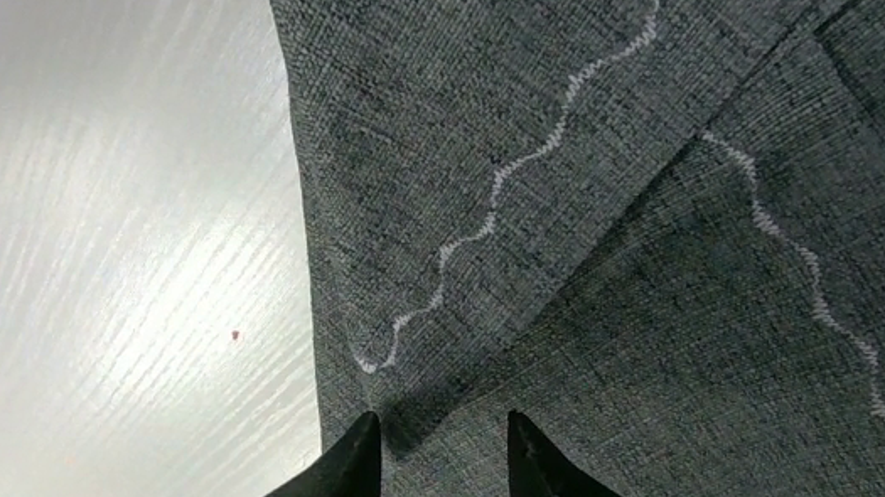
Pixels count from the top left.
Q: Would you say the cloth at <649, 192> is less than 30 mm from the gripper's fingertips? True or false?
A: False
